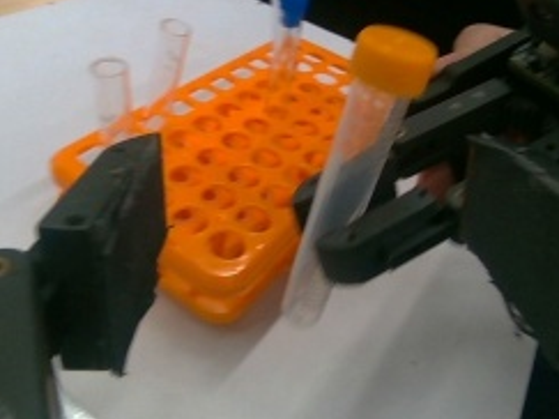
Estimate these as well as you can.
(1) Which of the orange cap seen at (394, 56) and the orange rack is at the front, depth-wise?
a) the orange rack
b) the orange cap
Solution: b) the orange cap
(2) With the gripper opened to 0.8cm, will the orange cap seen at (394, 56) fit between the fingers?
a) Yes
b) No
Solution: b) No
